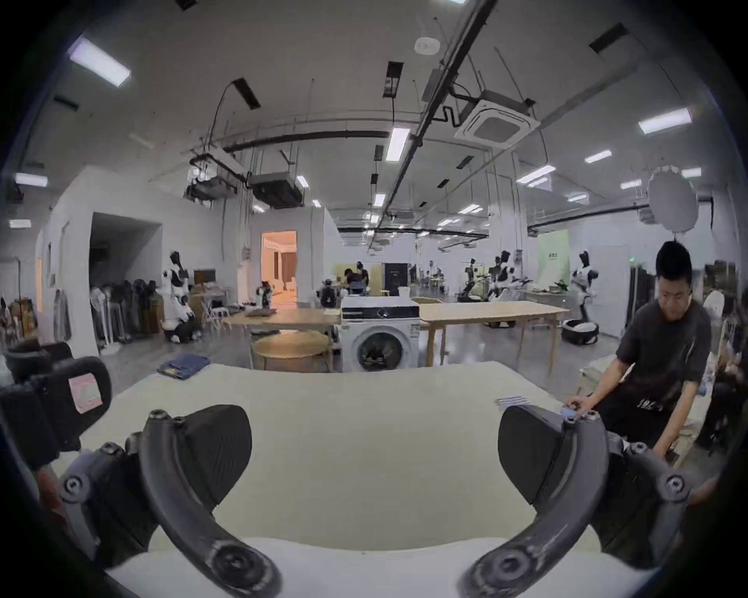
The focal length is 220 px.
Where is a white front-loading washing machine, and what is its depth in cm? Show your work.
Pixel: (380, 329)
Endpoints: (340, 333), (418, 335)
Size in the image = sqrt((418 - 340)**2 + (335 - 333)**2) = 78 px
Physical size ~ 58.2 cm
Distance = focal length * physical size / size in the image = 220 * 58.2 / 78 = 164.2 cm
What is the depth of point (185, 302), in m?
2.915
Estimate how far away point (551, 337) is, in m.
3.206
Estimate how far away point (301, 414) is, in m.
0.725
